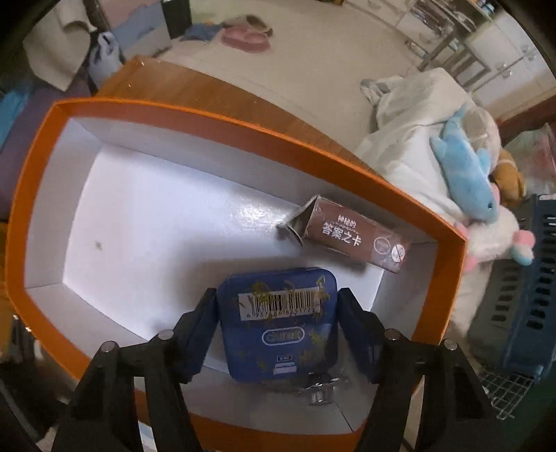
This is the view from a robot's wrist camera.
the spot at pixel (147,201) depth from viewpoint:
0.131 m.
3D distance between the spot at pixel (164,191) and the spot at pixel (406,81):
0.924 m.
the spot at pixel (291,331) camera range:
0.099 m.
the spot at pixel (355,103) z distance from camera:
0.737 m.
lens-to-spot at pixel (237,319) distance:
0.097 m.
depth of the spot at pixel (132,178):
0.129 m.
